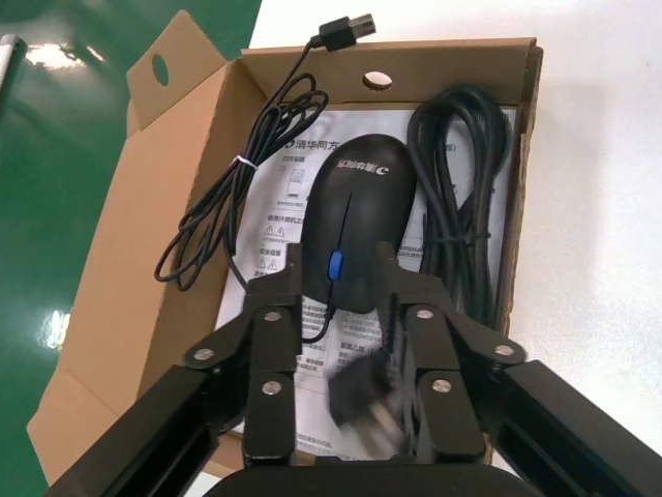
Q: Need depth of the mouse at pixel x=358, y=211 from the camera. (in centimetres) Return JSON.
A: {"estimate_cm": 25.8}
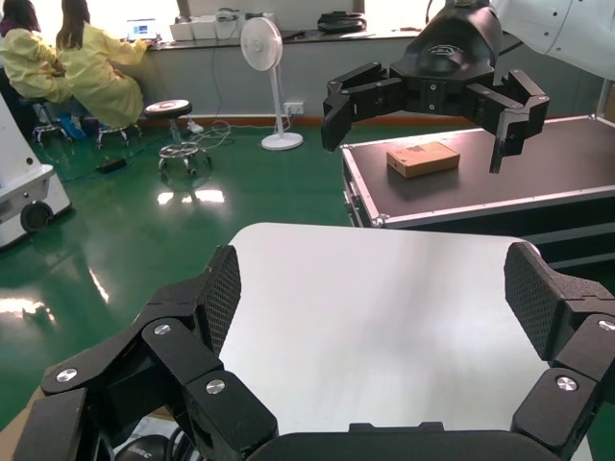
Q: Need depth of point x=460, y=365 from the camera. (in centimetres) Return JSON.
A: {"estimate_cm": 51.5}
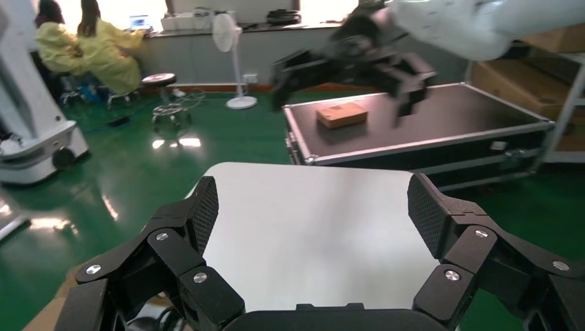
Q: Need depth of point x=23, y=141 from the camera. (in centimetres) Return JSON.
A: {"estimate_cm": 196.2}
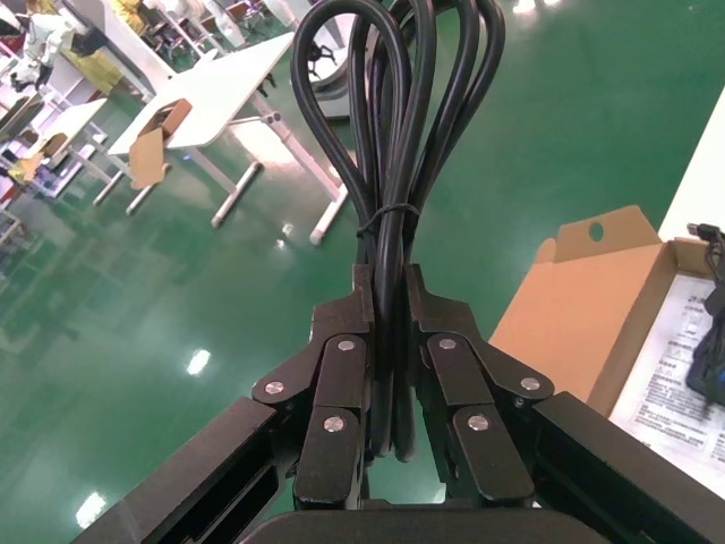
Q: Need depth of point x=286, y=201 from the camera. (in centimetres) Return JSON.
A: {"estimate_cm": 273.8}
